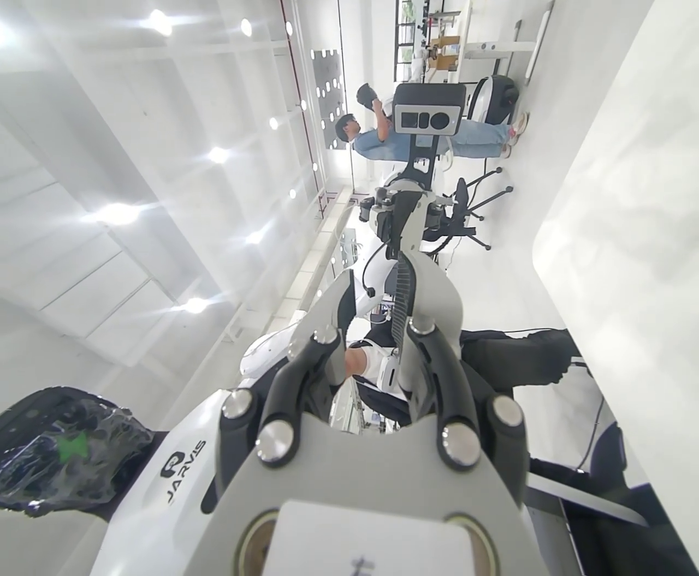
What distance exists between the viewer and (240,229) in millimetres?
4376

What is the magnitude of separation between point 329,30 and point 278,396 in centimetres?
705.7

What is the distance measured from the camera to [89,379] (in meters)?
2.949

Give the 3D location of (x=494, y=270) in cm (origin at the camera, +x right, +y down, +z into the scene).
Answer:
(123.5, 1.6, 242.1)

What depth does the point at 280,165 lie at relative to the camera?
5.039 m

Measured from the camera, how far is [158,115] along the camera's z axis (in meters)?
3.119

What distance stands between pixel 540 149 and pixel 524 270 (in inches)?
35.08

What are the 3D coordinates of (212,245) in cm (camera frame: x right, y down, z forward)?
(-256.2, -39.1, 394.2)

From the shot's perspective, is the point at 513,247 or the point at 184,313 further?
the point at 184,313

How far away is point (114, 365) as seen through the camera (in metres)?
3.136

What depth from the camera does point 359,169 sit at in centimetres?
655.8

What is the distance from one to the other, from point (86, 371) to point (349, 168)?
6.065 metres

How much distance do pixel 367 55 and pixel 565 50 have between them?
490.4 centimetres

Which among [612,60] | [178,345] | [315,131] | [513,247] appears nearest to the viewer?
[612,60]

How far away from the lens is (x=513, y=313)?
195.2 cm

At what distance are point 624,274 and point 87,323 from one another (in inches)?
182.98

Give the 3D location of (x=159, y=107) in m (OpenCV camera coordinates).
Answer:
(-2.704, -2.074, 3.130)

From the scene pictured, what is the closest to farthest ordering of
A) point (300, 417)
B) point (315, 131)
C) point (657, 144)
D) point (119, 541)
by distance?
point (300, 417) → point (657, 144) → point (119, 541) → point (315, 131)

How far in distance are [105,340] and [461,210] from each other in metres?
4.602

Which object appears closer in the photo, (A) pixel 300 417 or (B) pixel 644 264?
(A) pixel 300 417

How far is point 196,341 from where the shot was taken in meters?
4.014

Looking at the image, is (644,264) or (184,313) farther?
(184,313)

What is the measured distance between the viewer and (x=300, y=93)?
5.289 metres
